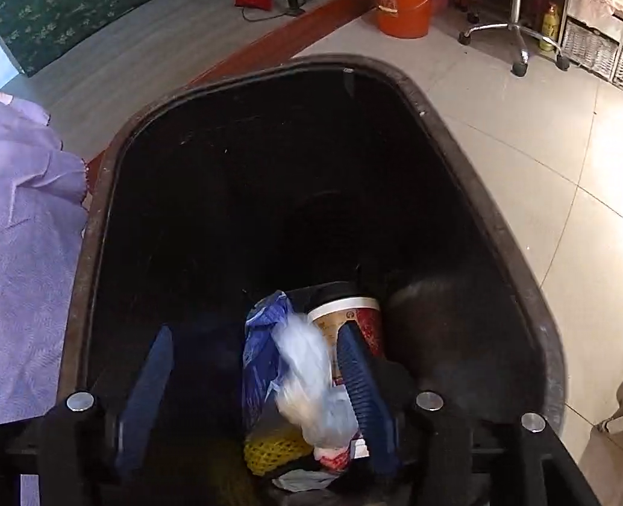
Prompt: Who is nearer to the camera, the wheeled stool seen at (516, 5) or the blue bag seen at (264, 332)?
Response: blue bag

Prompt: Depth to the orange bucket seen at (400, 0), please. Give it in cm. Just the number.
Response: 120.1

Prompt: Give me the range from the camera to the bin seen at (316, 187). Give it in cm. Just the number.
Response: 33.0

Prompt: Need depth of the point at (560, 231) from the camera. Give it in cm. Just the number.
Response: 80.4

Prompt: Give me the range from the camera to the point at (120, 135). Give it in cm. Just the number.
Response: 22.3

